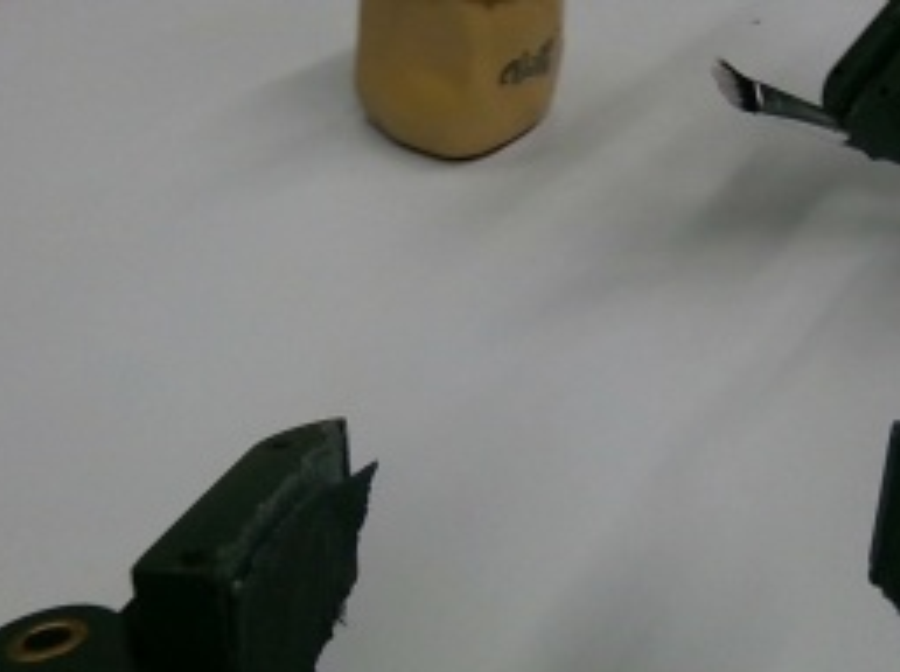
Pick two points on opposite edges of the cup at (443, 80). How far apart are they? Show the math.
Real span ≈ 7.7 cm
Endpoints: (355, 80), (555, 80)
Span in pixels = 555 - 355 = 200 px
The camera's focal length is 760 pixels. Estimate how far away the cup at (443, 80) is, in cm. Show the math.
Distance from the camera = focal length × real span / span in pixels = 760 × 7.7 / 200 = 29.3 cm
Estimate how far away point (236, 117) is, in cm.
29.9
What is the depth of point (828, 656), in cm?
19.0
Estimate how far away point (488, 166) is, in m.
0.298
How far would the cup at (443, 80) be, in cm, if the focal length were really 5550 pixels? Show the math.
Distance from the camera = focal length × real span / span in pixels = 5550 × 7.7 / 200 = 213.7 cm
